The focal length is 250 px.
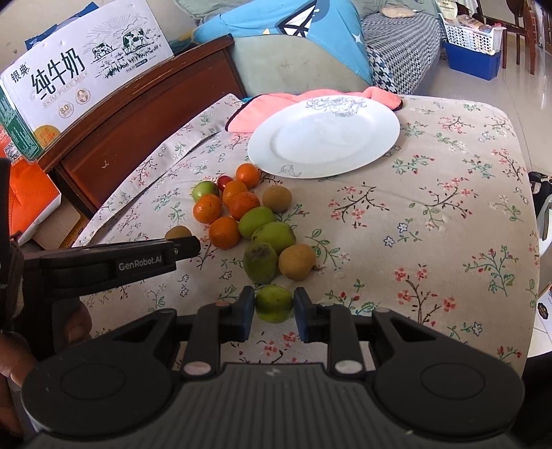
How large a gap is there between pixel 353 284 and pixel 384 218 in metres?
0.07

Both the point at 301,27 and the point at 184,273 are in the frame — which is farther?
the point at 301,27

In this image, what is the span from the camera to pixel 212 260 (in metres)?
0.25

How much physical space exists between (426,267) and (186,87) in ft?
1.75

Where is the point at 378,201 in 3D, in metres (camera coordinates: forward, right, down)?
(0.227, 0.100, -0.030)

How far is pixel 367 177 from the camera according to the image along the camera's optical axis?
252 millimetres

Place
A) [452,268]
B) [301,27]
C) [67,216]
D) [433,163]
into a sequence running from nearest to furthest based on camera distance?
[452,268] → [433,163] → [301,27] → [67,216]

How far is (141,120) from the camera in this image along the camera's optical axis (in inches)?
16.18

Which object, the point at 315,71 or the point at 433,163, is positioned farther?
the point at 315,71

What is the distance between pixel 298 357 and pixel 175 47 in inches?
32.77

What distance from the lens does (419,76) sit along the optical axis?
743mm

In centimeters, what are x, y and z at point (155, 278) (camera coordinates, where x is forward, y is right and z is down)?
(25.9, -12.7, 5.1)

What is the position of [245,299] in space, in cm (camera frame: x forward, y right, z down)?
(11.2, -1.2, 3.0)

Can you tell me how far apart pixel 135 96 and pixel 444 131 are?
1.656ft

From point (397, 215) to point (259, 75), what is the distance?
50.4 centimetres

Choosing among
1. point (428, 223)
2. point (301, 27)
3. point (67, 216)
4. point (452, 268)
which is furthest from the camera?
point (67, 216)

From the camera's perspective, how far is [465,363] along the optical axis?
0.05 metres

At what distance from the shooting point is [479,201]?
0.617ft

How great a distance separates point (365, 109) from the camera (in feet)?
1.06

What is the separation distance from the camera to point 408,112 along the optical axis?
0.32 meters

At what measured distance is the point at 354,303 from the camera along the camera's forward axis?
0.582 ft

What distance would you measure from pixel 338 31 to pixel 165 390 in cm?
52.3

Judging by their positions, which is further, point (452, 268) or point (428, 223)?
point (428, 223)
